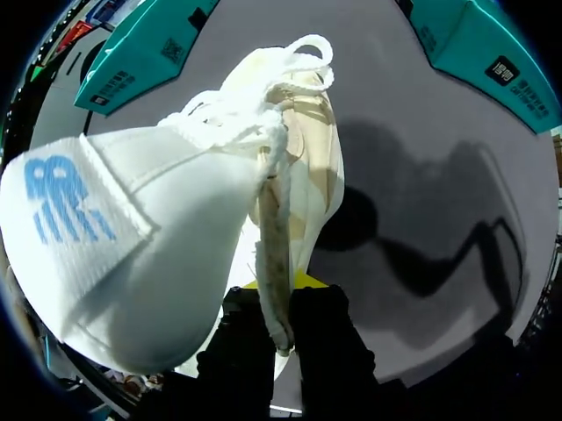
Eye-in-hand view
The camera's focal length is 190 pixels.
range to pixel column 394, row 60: 15.3 cm.
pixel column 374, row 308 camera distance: 16.5 cm.
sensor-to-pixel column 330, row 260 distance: 17.8 cm.
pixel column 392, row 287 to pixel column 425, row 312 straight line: 7.2 cm.
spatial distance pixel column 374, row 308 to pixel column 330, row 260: 8.1 cm.
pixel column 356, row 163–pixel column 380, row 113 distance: 6.5 cm.
